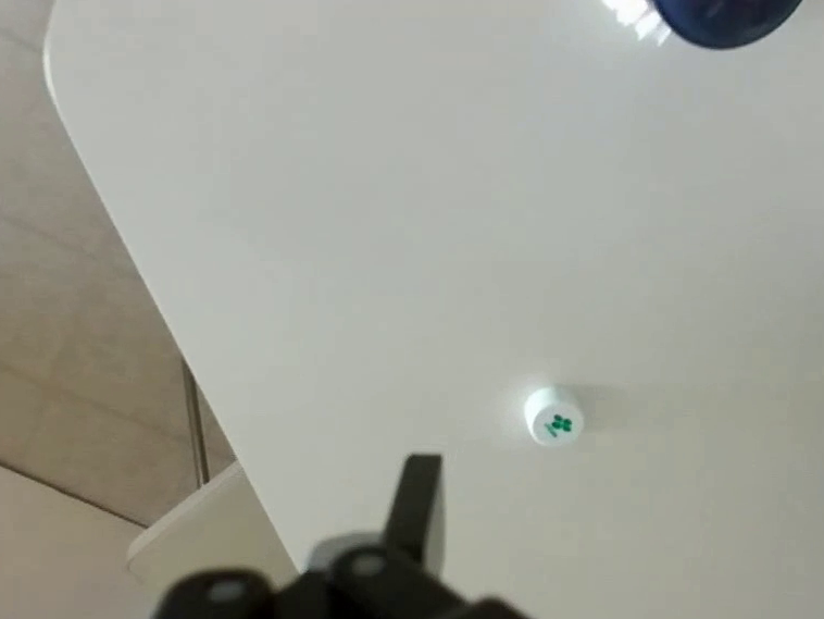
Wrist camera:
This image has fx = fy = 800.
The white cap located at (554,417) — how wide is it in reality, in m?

0.029 meters

